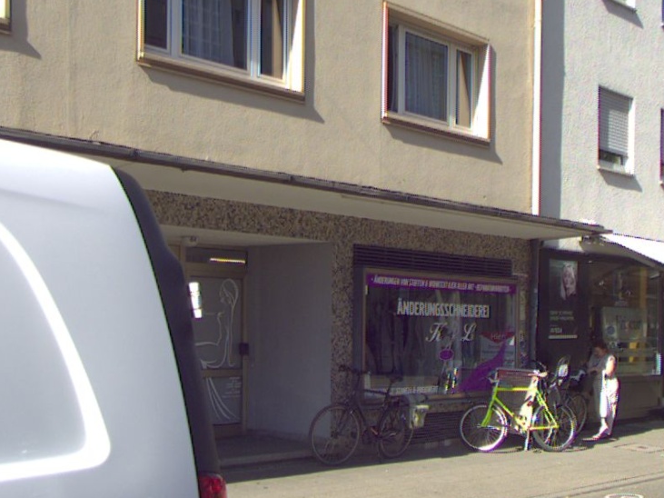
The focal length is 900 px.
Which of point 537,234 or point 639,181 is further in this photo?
point 639,181

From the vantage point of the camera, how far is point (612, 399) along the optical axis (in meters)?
13.9

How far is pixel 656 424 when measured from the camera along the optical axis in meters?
15.7

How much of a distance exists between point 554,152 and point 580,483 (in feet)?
20.1

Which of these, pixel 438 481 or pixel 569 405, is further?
pixel 569 405

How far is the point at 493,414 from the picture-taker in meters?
12.7

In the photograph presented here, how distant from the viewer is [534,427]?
40.7 feet

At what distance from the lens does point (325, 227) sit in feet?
35.6

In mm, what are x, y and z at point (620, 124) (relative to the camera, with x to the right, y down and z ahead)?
(4920, -1994, 16131)

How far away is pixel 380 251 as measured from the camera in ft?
38.0

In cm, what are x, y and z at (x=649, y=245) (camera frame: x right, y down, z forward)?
(499, -2, 1477)

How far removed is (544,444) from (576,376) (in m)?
1.69

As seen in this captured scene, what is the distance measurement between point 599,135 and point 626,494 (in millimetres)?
7678

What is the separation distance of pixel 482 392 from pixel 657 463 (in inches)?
96.5

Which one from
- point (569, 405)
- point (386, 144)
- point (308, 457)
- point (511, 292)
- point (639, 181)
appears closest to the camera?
point (308, 457)

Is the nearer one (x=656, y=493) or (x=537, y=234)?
(x=656, y=493)

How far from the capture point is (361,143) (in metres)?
11.4

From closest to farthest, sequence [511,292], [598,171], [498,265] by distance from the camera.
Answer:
[498,265] < [511,292] < [598,171]

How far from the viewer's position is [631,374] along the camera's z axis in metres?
14.3

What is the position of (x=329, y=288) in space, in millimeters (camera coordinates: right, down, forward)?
(-5, 466, 10982)

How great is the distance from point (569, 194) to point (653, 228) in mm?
2782

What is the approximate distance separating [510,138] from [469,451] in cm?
461

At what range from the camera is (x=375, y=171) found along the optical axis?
1156 cm
